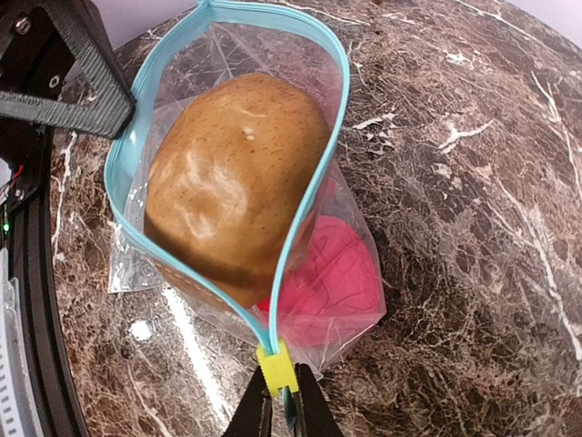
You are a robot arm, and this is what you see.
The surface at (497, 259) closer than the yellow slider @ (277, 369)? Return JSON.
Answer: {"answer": false}
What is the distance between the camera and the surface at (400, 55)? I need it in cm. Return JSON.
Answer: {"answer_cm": 28.0}
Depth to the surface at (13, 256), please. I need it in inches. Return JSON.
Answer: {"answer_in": 10.1}
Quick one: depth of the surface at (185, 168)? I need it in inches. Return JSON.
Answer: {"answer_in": 3.8}
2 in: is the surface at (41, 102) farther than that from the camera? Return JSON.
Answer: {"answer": true}
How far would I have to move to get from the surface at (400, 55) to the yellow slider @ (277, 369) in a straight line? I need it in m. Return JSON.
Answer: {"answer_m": 0.318}
